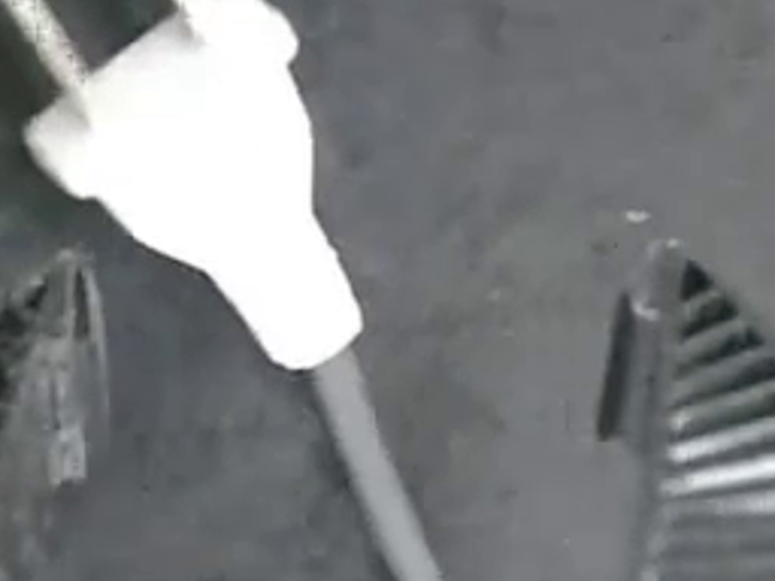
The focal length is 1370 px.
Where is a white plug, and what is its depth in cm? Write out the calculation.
Location: (186, 131)
Edge pixels: (126, 229), (293, 33)
Span in pixels = sqrt((293 - 126)^2 + (229 - 33)^2) = 257 px
Actual span: about 2.5 cm
Depth = focal length * actual span / span in pixels = 1370 * 2.5 / 257 = 13.3 cm
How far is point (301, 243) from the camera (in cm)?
13.7
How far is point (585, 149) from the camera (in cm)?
16.8
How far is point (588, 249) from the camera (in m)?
0.174
